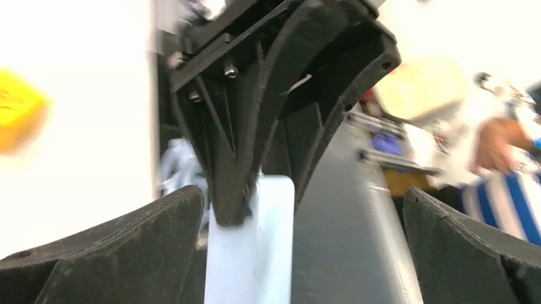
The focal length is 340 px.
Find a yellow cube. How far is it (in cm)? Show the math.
Position in the image: (12, 102)
Edges: (14, 73), (14, 148)
Size in pixels = 148 - 73 = 75 px
Actual size ~ 8.3 cm
Depth = focal length * actual size / size in pixels = 340 * 8.3 / 75 = 37.6 cm
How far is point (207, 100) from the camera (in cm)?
17.3
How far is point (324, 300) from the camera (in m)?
0.583
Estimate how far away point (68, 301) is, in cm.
6.9
